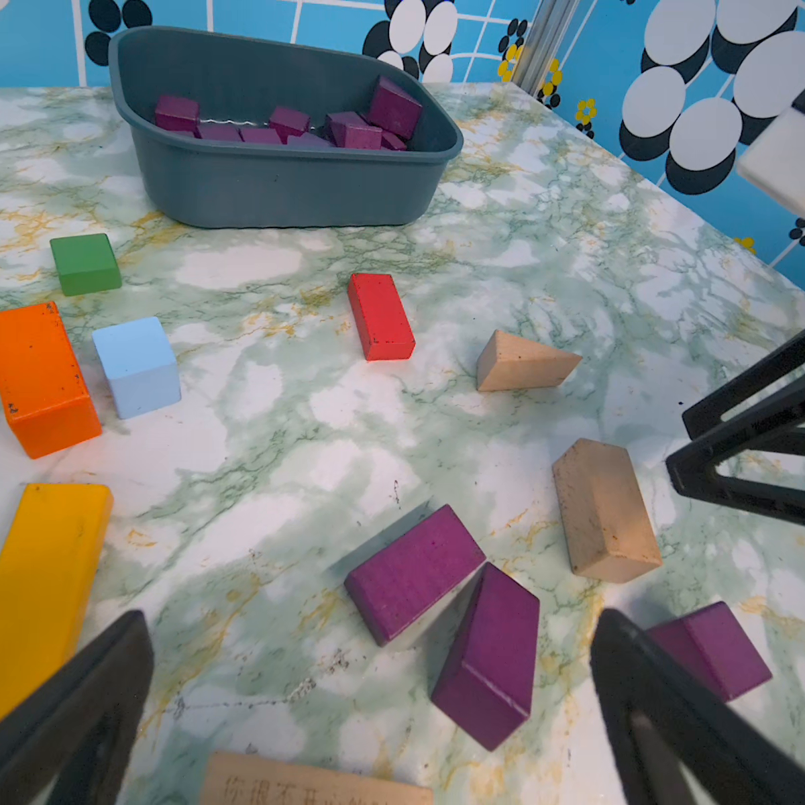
Q: Taking the green block @ (88, 270) as the fixed target, in which direction, right or left, must the red bar @ (388, 339) travel within the frame?
A: Left
Q: is the purple bar @ (481, 694) on the left of the claw? (Y/N)
A: N
Q: In the picture, does the path from the purple bar @ (481, 694) to the red bar @ (388, 339) go down or up?
A: Up
Q: The red bar @ (388, 339) is where the purple bar @ (481, 694) needs to go. Does it have to move closer to the camera or farther from the camera?
A: Farther
Q: To head to the green block @ (88, 270), should the purple bar @ (481, 694) move down or up in the image?
A: Up
